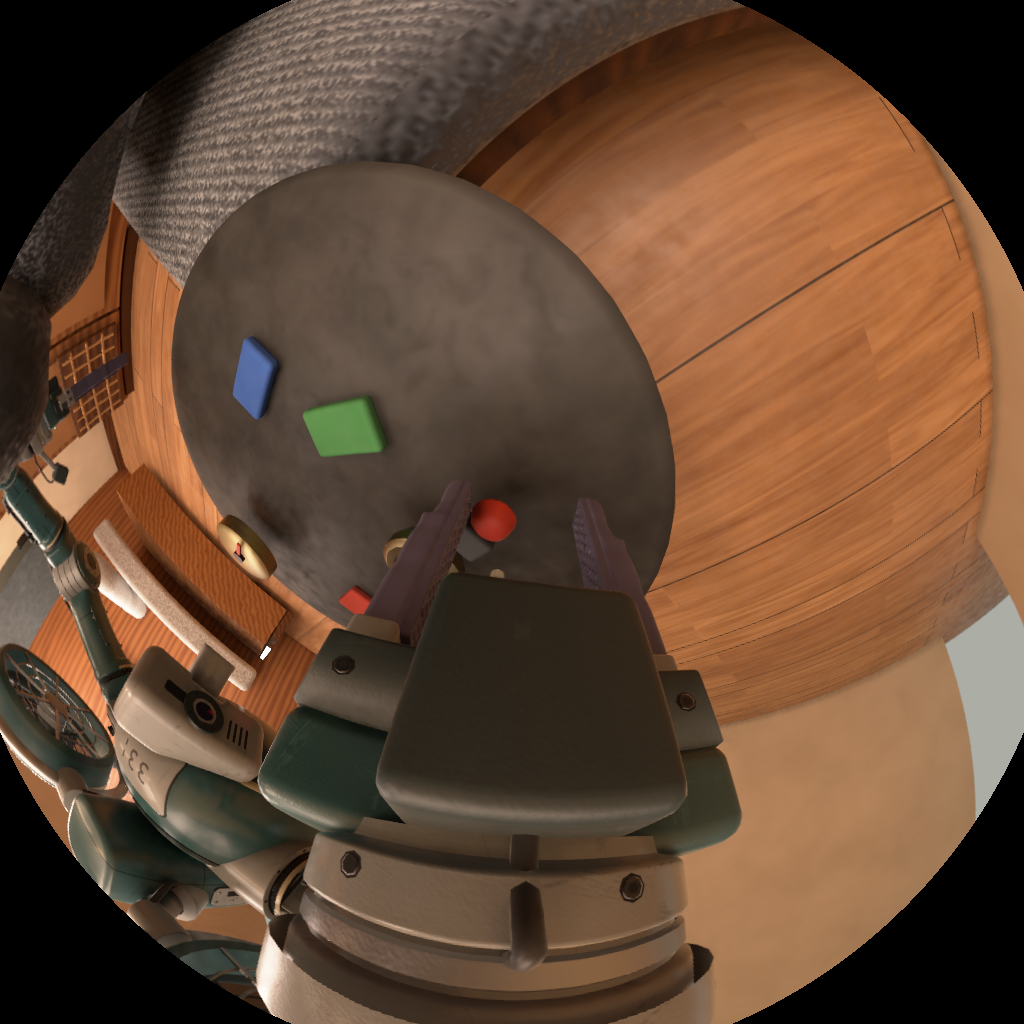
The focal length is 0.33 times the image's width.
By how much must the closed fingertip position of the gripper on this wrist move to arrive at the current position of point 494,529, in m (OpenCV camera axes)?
(-0.015, 0.012, -0.005)

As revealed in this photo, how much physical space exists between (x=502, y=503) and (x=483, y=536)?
0.020 metres

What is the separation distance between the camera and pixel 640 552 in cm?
21.4

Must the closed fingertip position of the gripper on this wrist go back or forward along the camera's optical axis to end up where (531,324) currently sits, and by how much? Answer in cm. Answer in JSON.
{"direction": "back", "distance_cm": 2.9}

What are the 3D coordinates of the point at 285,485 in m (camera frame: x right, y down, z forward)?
(-0.213, -0.025, 0.267)

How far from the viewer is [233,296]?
0.485ft

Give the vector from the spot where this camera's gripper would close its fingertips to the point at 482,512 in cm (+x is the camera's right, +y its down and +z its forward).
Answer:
(-2.0, 0.4, -0.7)

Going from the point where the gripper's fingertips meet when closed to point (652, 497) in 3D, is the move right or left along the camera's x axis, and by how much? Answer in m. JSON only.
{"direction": "right", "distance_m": 0.076}

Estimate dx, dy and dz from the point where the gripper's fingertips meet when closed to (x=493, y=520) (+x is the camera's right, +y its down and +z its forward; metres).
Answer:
(-0.015, 0.008, -0.008)

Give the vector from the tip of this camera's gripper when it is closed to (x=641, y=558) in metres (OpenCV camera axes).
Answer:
(0.083, 0.036, 0.049)

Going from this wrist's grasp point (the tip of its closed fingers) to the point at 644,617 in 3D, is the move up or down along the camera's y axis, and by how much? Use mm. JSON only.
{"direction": "down", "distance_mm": 35}

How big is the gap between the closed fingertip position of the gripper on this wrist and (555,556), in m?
0.080

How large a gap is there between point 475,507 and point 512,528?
0.84 inches

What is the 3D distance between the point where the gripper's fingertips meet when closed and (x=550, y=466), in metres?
0.034

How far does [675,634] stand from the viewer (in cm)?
102.7

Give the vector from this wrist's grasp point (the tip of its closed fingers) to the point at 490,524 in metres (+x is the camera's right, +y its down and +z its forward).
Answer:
(-0.016, 0.010, -0.007)

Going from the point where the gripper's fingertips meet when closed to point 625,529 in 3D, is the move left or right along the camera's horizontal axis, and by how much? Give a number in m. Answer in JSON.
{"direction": "right", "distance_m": 0.066}

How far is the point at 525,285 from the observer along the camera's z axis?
0.128 meters

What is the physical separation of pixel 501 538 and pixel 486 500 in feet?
0.068

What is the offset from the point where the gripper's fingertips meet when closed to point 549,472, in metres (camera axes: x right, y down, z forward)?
(0.016, -0.019, 0.023)
